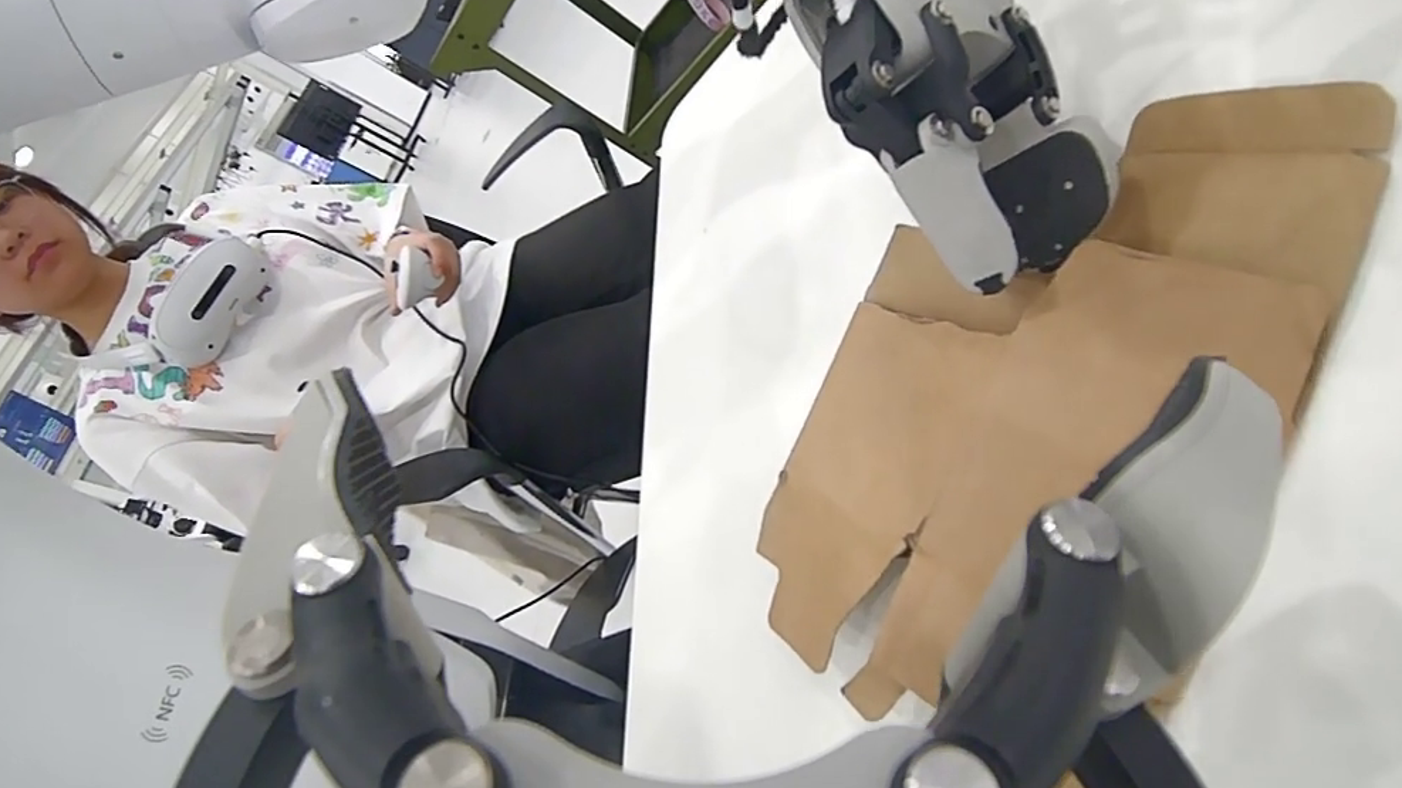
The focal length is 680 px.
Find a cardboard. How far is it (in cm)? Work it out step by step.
Pixel: (959, 411)
Opposite edges: (778, 571), (1391, 101)
Size in the image = √((1391 − 778)² + (571 − 101)²) = 772 px
Real size ≈ 26.4 cm
Distance from the camera = focal length × real size ÷ size in the image = 680 × 26.4 ÷ 772 = 23.3 cm
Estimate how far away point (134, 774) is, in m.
0.30
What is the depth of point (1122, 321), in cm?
21.1
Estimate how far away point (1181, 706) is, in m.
0.17
